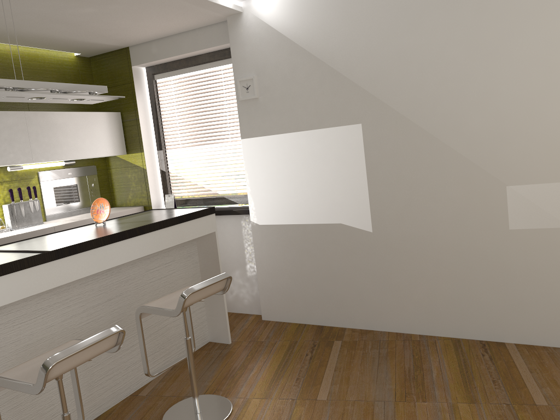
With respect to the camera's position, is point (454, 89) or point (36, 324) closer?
point (36, 324)

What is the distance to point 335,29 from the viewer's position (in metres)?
3.65

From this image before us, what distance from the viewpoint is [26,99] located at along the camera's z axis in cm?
287

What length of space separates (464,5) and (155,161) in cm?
323

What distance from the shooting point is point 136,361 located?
3.34 meters

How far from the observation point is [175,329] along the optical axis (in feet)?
12.1

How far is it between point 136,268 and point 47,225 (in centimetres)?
134

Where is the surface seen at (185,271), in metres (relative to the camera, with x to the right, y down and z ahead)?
(-0.74, 0.48, 3.82)

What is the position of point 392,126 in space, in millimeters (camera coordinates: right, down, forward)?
(831, -618, 3568)

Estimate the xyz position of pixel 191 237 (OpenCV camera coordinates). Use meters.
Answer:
(-0.65, 0.20, 3.57)

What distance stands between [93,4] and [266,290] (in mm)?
2640

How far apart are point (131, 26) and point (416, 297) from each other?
3.19 m

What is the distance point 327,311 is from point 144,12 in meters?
2.80

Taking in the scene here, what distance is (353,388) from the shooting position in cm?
305

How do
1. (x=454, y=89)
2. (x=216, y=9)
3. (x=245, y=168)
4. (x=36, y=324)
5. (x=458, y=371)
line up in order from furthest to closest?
(x=245, y=168)
(x=216, y=9)
(x=454, y=89)
(x=458, y=371)
(x=36, y=324)

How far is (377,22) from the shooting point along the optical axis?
3.50 metres

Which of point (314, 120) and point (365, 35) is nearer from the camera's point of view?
point (365, 35)

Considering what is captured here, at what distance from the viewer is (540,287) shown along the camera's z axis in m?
3.28

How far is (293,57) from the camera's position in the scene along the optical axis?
3.85 m

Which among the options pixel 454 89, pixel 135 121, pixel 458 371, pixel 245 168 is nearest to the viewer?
pixel 458 371

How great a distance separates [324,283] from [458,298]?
1064 millimetres

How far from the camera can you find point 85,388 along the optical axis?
2.97 m

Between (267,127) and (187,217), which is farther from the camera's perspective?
(267,127)
